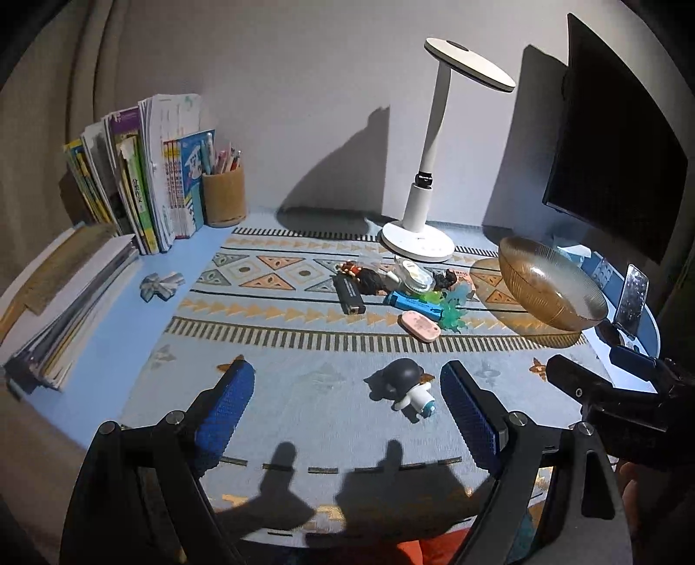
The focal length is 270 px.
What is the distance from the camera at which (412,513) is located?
0.16m

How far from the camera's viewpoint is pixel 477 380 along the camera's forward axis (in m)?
0.28

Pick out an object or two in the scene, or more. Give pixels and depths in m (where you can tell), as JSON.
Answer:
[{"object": "black stick", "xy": [349, 294], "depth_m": 0.370}, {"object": "pen cup", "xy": [224, 194], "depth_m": 0.489}, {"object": "blue bar", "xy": [413, 303], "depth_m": 0.369}, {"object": "clear round case", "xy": [413, 274]}, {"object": "pink oval tag", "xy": [419, 325], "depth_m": 0.335}, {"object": "dark monitor", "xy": [616, 143]}]

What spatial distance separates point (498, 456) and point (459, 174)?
2.031 ft

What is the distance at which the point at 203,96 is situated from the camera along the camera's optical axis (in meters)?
0.41

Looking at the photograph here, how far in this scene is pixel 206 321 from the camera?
1.031ft

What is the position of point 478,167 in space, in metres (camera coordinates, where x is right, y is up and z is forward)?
(0.318, 0.289, 0.525)

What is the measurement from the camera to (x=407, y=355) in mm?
308

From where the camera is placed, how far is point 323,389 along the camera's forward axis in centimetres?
26.1

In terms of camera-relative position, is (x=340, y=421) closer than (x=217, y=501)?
No

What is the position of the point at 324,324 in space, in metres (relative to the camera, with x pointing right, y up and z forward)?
(-0.025, -0.044, 0.337)

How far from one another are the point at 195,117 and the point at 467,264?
26.24 inches

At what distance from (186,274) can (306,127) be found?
37.8 cm

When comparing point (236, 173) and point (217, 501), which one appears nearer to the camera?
point (217, 501)

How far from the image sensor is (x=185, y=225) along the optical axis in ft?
1.51

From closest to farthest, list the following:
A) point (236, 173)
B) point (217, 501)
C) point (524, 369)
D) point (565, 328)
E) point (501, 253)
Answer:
point (217, 501) < point (524, 369) < point (565, 328) < point (501, 253) < point (236, 173)

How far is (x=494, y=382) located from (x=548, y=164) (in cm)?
60.7

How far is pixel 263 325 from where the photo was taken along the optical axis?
32.3 centimetres
